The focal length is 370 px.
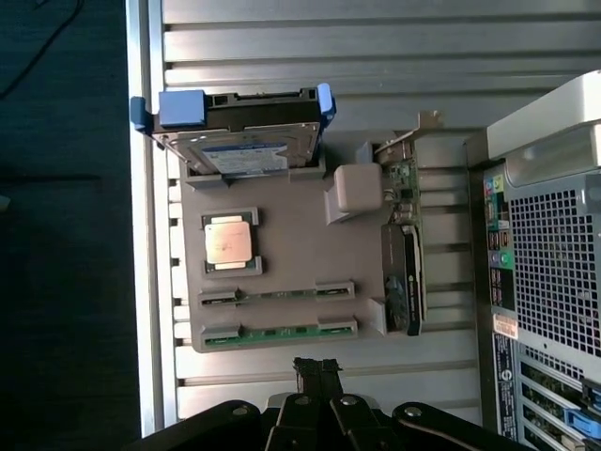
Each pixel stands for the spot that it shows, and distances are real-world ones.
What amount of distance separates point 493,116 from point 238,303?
32.1 cm

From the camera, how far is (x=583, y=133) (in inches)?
9.15

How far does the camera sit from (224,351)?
1.199 ft

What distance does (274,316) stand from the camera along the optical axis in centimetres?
36.1

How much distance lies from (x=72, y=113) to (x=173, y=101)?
125.6 cm

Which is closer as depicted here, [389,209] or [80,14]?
[389,209]

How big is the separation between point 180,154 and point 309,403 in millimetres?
206

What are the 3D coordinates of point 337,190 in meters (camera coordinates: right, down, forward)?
(0.024, -0.025, 0.234)

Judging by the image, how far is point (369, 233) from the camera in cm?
36.7

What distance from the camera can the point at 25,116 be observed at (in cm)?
121.9

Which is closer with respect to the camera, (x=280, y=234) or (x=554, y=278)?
(x=554, y=278)

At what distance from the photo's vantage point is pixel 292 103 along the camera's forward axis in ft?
0.723

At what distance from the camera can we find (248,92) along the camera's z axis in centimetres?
37.9

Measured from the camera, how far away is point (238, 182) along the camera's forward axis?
1.199 ft

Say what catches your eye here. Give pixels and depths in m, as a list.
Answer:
- upright expansion card (404, 255): 0.294 m
- square processor chip (230, 241): 0.349 m
- blue label (258, 161): 0.296 m
- case (554, 234): 0.269 m
- grey holder (300, 234): 0.365 m

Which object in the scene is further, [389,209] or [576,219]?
[389,209]

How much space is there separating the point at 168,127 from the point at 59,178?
1.217 meters

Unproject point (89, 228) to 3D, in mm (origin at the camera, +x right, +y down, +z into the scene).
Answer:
(-686, -4, 1199)
